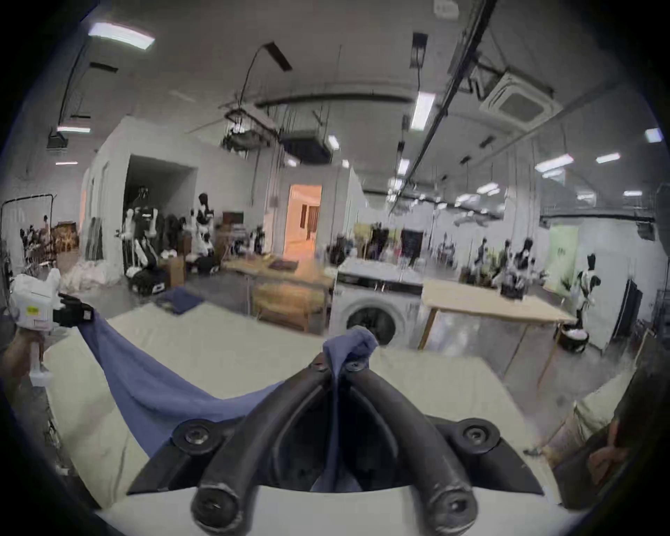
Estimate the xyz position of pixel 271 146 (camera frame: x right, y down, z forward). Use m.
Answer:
(-2.022, -3.845, 5.327)

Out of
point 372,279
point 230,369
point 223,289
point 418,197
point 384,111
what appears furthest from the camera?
point 418,197

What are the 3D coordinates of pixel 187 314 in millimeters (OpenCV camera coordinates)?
(-832, 264, 898)

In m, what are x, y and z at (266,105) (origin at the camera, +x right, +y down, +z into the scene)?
(-1.461, -3.431, 3.108)

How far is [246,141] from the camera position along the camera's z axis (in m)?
4.550

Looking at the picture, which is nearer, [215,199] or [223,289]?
[223,289]

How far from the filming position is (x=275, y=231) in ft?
21.130

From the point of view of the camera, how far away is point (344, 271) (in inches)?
50.67

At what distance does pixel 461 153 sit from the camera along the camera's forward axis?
6327 millimetres

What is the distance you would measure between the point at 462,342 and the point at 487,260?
4.406m

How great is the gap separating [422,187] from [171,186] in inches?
355.50

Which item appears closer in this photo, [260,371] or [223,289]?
[260,371]

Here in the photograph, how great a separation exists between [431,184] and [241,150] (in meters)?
7.433

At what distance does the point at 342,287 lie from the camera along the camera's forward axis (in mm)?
1291

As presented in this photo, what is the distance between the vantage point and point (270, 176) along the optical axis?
5574 millimetres

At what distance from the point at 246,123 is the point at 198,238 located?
360.8 centimetres

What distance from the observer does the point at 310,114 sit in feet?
18.270

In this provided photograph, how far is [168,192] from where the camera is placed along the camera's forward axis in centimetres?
394.9

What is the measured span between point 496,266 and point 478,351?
3413 mm

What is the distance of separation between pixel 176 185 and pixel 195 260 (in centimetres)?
278.1

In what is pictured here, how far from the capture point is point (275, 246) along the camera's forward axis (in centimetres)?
654.6

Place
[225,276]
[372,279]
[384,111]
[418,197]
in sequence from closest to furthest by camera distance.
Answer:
[372,279]
[225,276]
[384,111]
[418,197]
